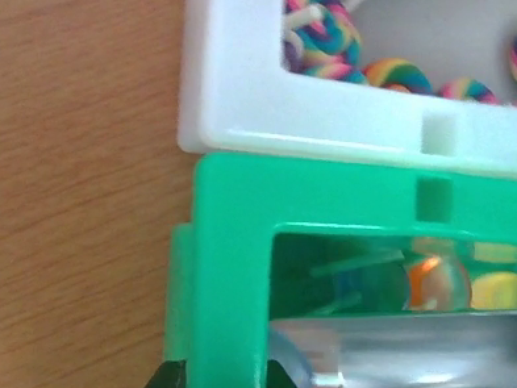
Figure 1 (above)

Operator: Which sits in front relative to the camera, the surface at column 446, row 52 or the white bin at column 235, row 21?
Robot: the white bin at column 235, row 21
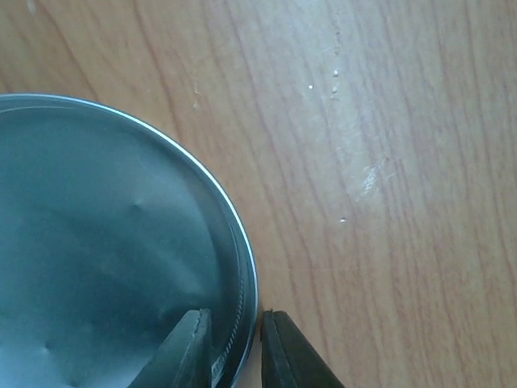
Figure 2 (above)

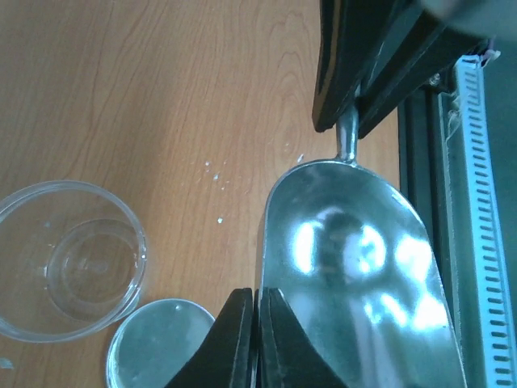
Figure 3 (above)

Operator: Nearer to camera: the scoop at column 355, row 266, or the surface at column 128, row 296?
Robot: the scoop at column 355, row 266
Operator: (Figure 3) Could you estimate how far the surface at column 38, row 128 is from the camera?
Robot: approx. 273 millimetres
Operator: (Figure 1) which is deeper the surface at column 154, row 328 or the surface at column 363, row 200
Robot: the surface at column 154, row 328
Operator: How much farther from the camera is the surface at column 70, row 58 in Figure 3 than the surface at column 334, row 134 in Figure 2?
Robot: 200 millimetres
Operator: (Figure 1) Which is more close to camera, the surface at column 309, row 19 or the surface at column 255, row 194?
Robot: the surface at column 255, row 194
